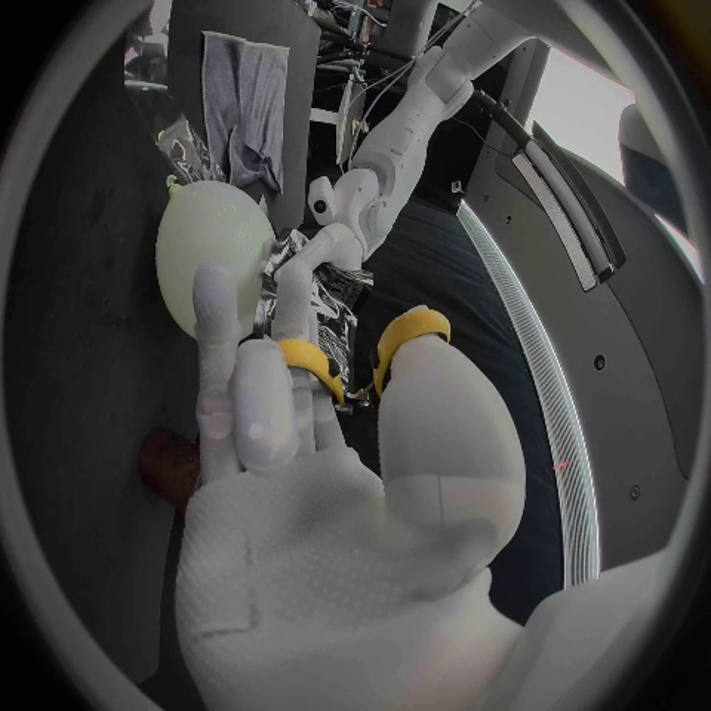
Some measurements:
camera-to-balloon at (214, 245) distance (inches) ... 6.1
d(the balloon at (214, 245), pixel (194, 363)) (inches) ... 8.7
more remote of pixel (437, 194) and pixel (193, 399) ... pixel (437, 194)
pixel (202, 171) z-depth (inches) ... 7.9
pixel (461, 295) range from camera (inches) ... 55.8
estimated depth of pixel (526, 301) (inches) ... 50.5
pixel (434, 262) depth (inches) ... 60.3
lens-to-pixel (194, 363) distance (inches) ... 11.5
